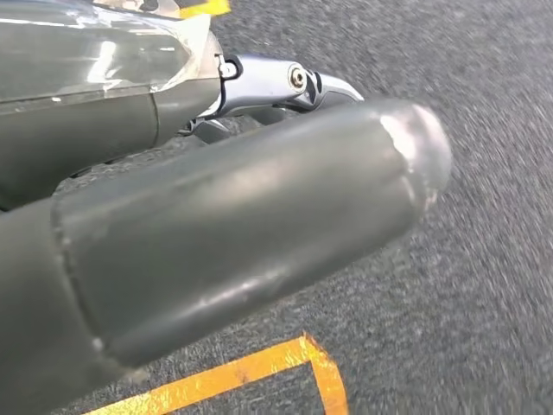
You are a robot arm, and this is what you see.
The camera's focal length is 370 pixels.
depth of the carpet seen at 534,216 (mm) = 735
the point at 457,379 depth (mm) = 622
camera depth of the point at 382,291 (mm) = 649
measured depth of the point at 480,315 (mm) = 660
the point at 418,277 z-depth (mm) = 666
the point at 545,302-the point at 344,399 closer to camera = point at 344,399
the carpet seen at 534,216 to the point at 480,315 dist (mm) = 242
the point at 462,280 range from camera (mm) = 675
